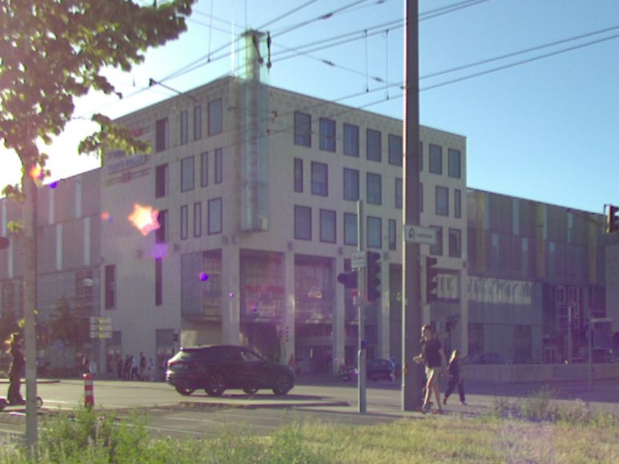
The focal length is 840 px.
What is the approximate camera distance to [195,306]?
204 feet

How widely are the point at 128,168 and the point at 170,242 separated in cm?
843

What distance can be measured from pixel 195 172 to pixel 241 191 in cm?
503

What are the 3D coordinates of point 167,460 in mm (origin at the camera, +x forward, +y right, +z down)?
(8905, -1548, 2395)

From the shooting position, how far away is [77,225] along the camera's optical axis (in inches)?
2990

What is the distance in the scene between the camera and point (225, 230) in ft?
197

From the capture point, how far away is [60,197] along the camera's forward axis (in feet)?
257

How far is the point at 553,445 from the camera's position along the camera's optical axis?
37.7 ft

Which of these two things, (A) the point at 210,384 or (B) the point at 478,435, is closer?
(B) the point at 478,435

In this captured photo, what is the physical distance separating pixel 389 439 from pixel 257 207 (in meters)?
48.2

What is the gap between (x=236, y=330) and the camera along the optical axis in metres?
59.3

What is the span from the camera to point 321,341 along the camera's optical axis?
238 ft

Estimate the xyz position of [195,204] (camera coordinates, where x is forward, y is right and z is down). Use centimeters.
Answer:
(6303, -844, -195)

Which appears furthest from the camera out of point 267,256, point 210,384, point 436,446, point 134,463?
point 267,256

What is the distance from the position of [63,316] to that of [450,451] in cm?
6172

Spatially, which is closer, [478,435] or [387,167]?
[478,435]

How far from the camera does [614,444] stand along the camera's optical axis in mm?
11698

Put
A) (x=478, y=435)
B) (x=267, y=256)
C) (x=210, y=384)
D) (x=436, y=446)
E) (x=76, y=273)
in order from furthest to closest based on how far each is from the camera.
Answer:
(x=76, y=273)
(x=267, y=256)
(x=210, y=384)
(x=478, y=435)
(x=436, y=446)

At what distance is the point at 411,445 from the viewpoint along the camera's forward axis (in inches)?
432

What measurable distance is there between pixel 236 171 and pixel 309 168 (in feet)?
22.7

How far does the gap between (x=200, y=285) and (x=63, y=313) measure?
13.7 meters

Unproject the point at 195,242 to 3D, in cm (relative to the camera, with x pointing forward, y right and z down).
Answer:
(6257, -845, 85)

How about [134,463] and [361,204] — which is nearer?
[134,463]
